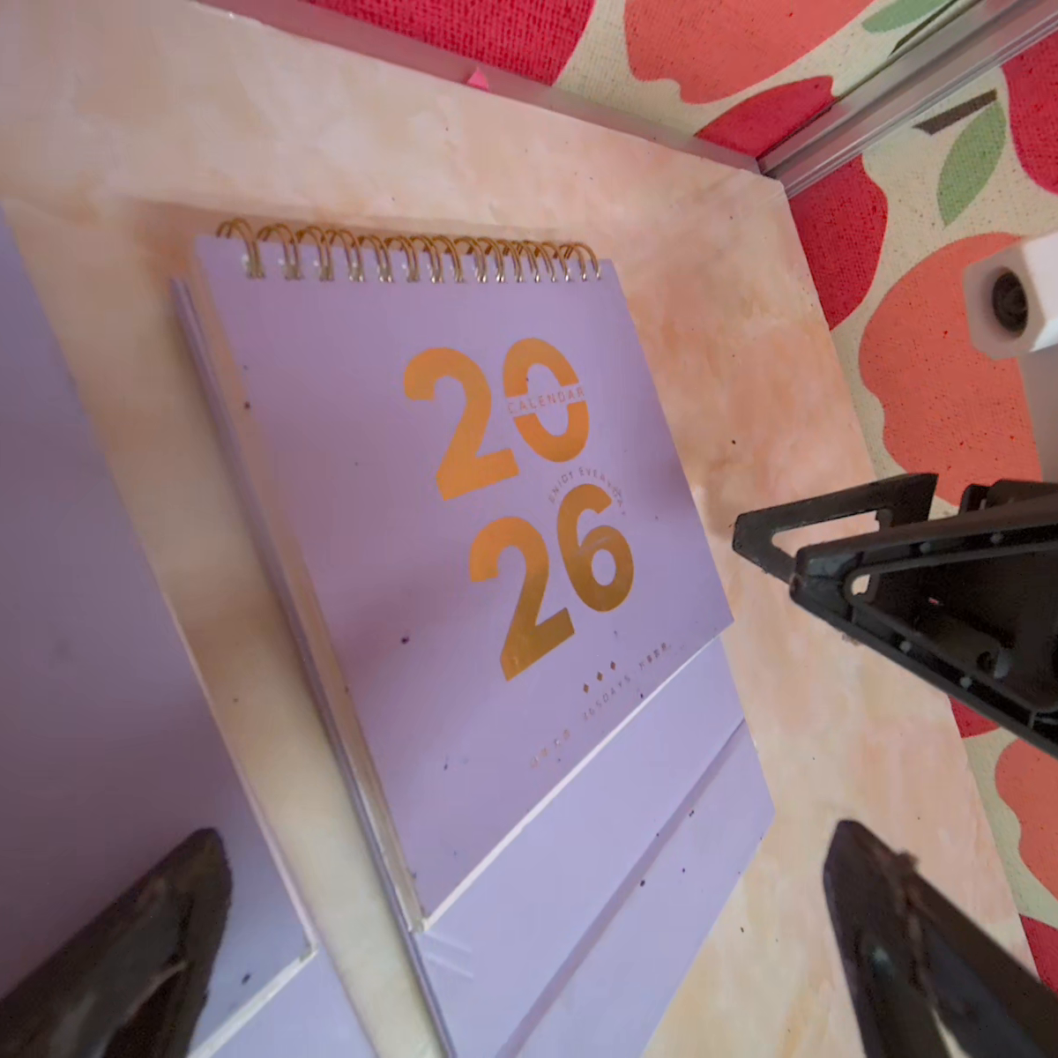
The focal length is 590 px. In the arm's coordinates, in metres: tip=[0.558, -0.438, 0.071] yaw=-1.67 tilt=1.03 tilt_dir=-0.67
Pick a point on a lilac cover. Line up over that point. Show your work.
Lilac cover: at (478, 740)
Going straight down, the gripper lands at: (406, 831)
Gap right in the image ≈ 0.017 m
Gap up in the image ≈ 0.017 m
Image right, in the arm's axes = (cos(yaw), sin(yaw)) = (cos(-1.67), sin(-1.67)) = (-0.099, -0.995)
Image up, in the arm's axes = (-sin(yaw), cos(yaw)) = (0.995, -0.099)
Move = gap right × image right + gap up × image up = 0.017 × (-0.099, -0.995) + 0.017 × (0.995, -0.099) = (0.015, -0.019) m
Goal = tip + move = (0.558, -0.438) + (0.015, -0.019) = (0.573, -0.457) m
Length of the move = √(0.015² + (-0.019)²) = 0.024 m
Lined up to begin with (within 0.02 m)? 0.024 ≥ 0.02, so no
